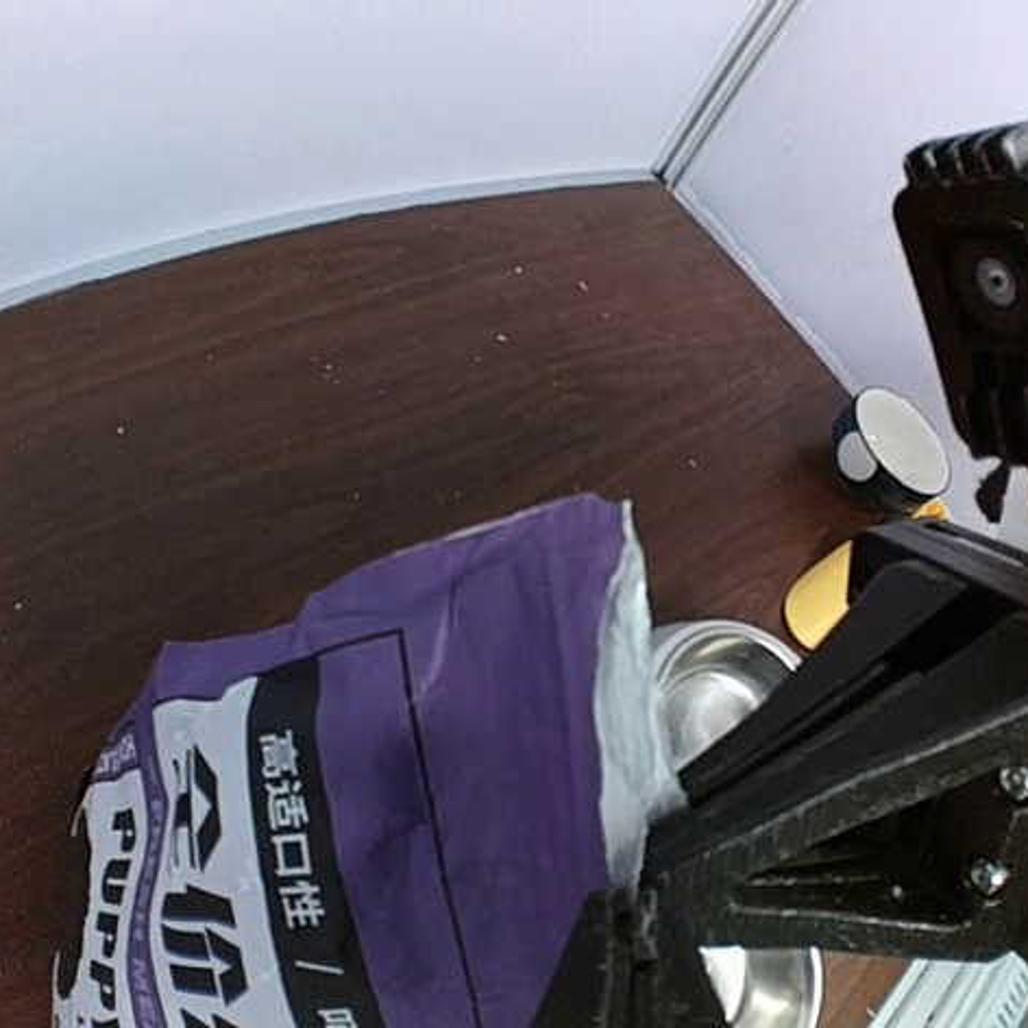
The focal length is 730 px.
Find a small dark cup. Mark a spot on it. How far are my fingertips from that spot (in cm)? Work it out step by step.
Where the fingertips would meet: pixel (630, 925), depth ≈ 9.3 cm
Small dark cup: pixel (889, 447), depth ≈ 58.0 cm
Ahead = object depth - fingertip depth = 58.0 - 9.3 = 48.7 cm
Right of the fingertips ≈ 22.1 cm
Down from the fingertips ≈ -13.4 cm
Total distance = sqrt(ahead^2 + right^2 + down^2) = sqrt(48.7^2 + 22.1^2 + (-13.4)^2) = 55.1 cm
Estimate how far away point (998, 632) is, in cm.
10.5
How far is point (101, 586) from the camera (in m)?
0.322
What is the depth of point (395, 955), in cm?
10.8
